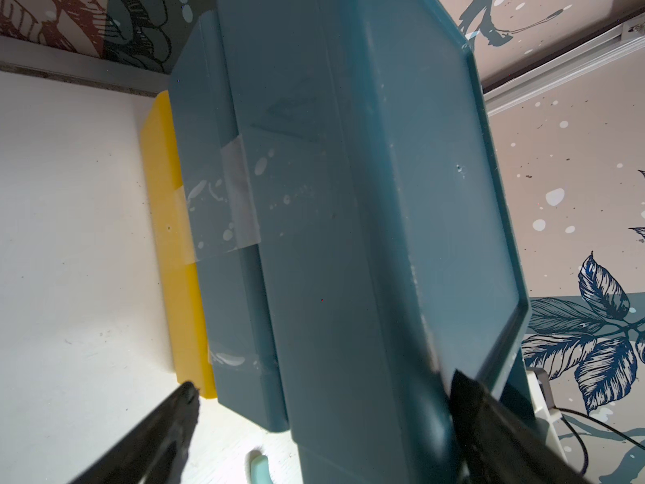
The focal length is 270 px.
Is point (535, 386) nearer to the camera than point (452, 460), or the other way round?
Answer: point (452, 460)
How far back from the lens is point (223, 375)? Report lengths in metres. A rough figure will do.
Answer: 0.16 m
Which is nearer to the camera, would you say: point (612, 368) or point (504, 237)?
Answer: point (504, 237)
